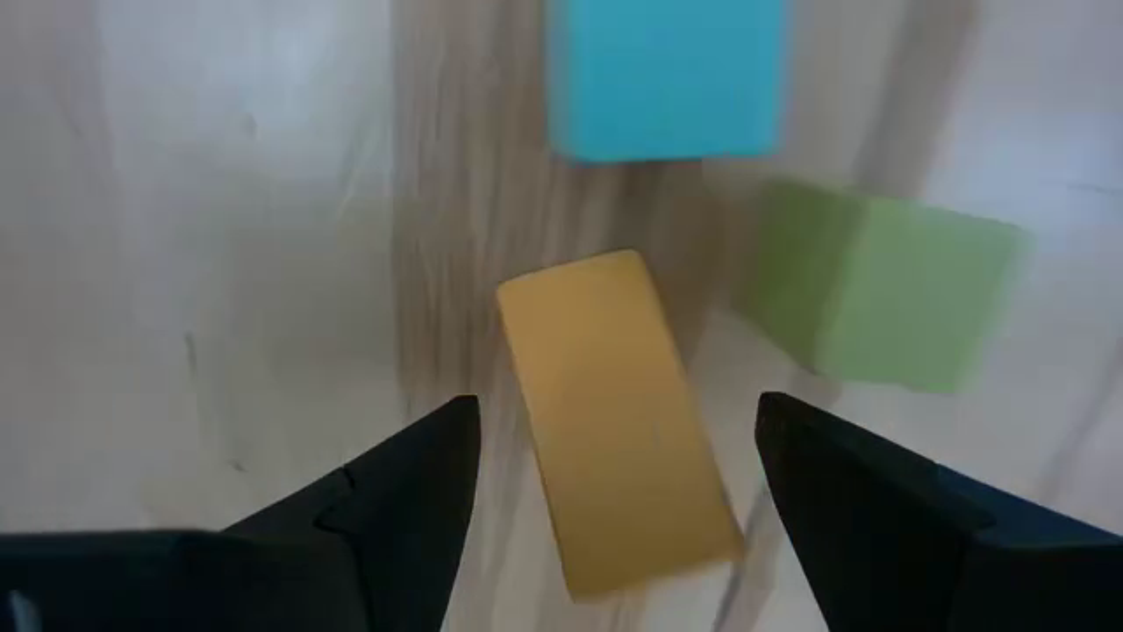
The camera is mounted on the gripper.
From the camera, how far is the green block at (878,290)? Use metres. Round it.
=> 0.09 m
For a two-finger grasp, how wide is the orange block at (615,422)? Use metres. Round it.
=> 0.03 m
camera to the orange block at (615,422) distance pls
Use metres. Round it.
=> 0.09 m
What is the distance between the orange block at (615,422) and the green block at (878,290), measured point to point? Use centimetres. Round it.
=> 5 cm
